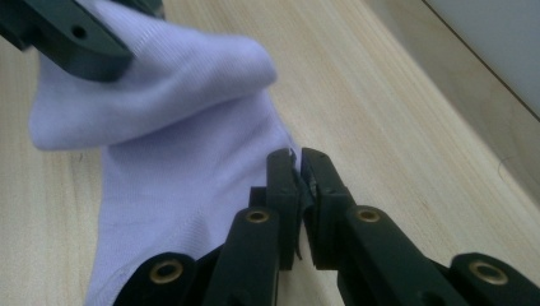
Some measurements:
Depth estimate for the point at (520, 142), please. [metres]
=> 0.126 metres
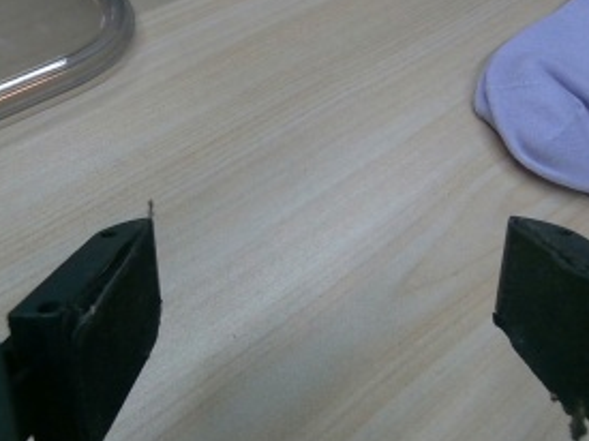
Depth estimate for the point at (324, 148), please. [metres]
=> 0.171 metres
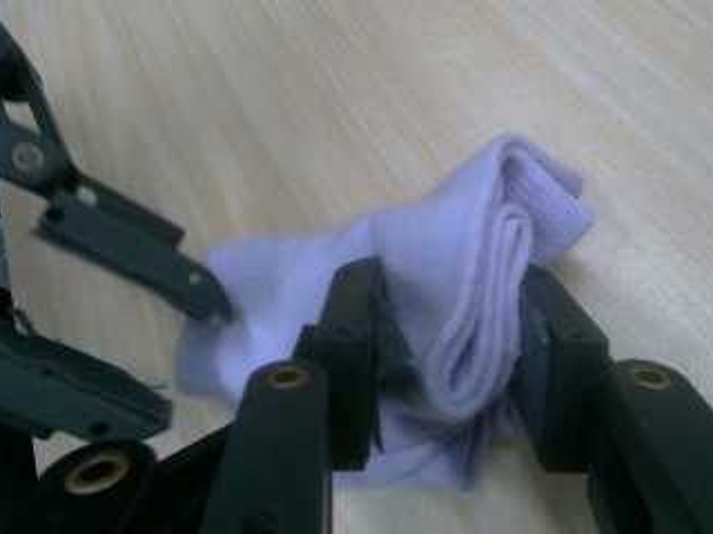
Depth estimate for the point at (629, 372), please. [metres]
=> 0.061 metres
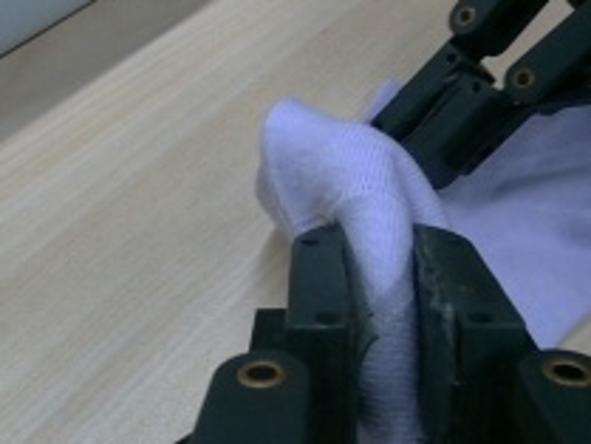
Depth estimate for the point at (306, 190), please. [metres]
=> 0.110 metres
